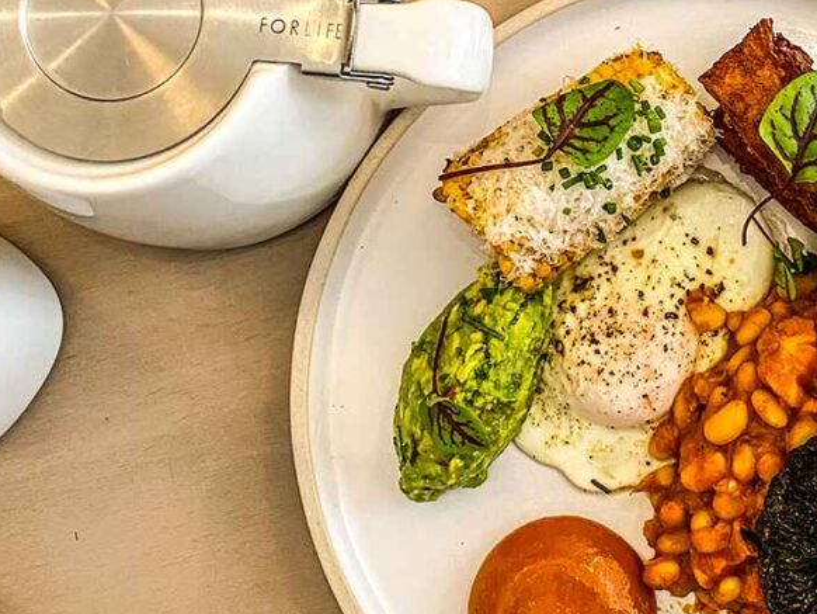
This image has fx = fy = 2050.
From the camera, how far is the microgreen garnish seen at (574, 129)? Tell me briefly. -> The distance from the camera to the microgreen garnish seen at (574, 129) is 627 mm.
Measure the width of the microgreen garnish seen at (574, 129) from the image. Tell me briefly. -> The physical width of the microgreen garnish seen at (574, 129) comes out to 32 mm.
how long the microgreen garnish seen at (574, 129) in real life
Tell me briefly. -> The physical length of the microgreen garnish seen at (574, 129) comes to roughly 64 mm.
